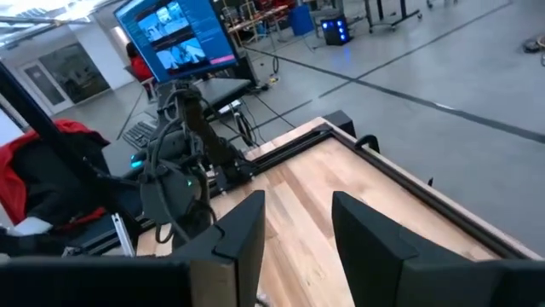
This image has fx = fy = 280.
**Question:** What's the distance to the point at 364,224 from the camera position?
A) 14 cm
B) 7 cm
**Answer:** B

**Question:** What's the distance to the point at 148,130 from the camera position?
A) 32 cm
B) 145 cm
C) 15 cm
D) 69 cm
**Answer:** B

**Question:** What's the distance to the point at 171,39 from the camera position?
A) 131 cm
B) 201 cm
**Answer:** A

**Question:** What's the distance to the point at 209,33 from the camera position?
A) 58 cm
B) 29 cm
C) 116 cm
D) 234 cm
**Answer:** C

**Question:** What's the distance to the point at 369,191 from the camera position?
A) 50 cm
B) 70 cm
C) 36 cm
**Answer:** B

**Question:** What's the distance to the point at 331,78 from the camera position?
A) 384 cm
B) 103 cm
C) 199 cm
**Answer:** A

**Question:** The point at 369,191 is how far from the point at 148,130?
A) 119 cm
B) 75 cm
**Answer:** A

